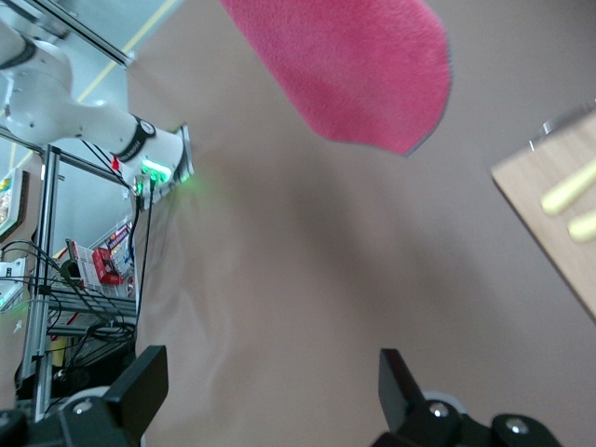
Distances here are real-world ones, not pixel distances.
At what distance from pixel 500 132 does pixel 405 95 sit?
19.96 inches

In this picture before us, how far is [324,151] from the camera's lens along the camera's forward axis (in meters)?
0.744

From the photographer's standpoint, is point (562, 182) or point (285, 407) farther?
point (285, 407)

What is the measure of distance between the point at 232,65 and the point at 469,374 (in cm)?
94.2

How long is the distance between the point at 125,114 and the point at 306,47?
92.6 centimetres

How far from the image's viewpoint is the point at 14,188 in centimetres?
167.1

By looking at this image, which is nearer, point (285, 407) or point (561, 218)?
point (561, 218)

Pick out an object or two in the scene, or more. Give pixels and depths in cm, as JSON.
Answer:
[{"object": "cloth", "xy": [355, 65], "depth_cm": 14.3}]

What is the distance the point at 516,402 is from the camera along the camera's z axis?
45.7 cm

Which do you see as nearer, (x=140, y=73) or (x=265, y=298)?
(x=265, y=298)

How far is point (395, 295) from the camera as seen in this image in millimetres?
581

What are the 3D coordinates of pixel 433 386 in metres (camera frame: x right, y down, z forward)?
(0.191, 0.231, 0.514)

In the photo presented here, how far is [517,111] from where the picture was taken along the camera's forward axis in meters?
0.558

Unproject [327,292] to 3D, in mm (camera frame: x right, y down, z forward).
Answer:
(49, 122, 650)

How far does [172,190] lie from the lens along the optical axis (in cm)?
100.3

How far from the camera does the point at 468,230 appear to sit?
1.796 ft

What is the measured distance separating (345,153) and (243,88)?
404 mm

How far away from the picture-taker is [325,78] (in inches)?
5.79
